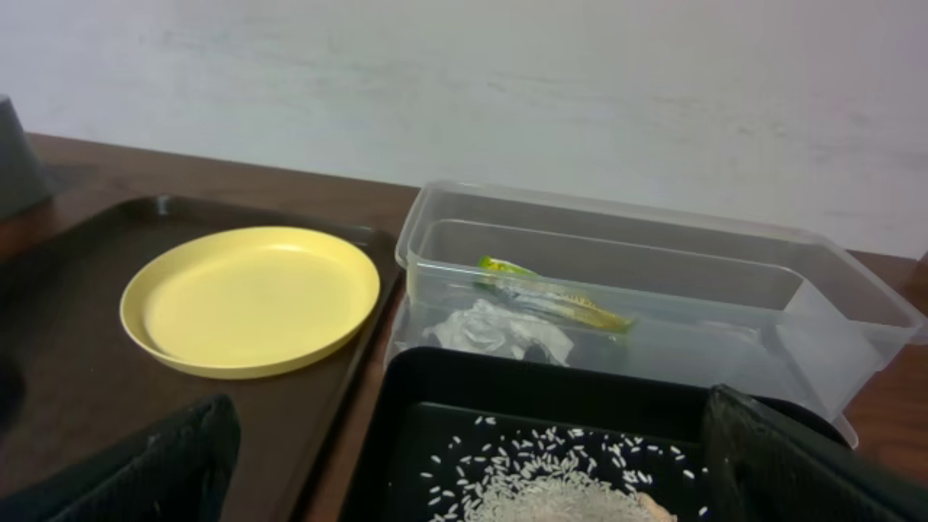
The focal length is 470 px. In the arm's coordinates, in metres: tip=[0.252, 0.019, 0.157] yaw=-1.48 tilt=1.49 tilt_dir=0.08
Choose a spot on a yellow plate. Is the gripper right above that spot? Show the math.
Yellow plate: at (253, 299)
Where the gripper would land: below the image
Error right in the image ≈ -0.155 m
Error up in the image ≈ 0.248 m
Image right, in the arm's axes = (cos(yaw), sin(yaw)) = (cos(-1.48), sin(-1.48)) = (0.091, -0.996)
Image up, in the arm's axes = (-sin(yaw), cos(yaw)) = (0.996, 0.091)
Move = error right × image right + error up × image up = -0.155 × (0.091, -0.996) + 0.248 × (0.996, 0.091) = (0.233, 0.177) m
New position = tip + move = (0.252, 0.019) + (0.233, 0.177) = (0.485, 0.196) m
Distance to move = √(0.233² + 0.177²) = 0.293 m
Lined up (within 0.02 m)? 0.293 ≥ 0.02, so no
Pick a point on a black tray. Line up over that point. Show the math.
Black tray: at (97, 390)
Where the gripper would land: below the image
Error right in the image ≈ -0.215 m
Error up in the image ≈ 0.147 m
Image right, in the arm's axes = (cos(yaw), sin(yaw)) = (cos(-1.48), sin(-1.48)) = (0.091, -0.996)
Image up, in the arm's axes = (-sin(yaw), cos(yaw)) = (0.996, 0.091)
Move = error right × image right + error up × image up = -0.215 × (0.091, -0.996) + 0.147 × (0.996, 0.091) = (0.127, 0.228) m
New position = tip + move = (0.252, 0.019) + (0.127, 0.228) = (0.379, 0.247) m
Distance to move = √(0.127² + 0.228²) = 0.261 m
Already lined up (within 0.02 m)? 0.261 ≥ 0.02, so no
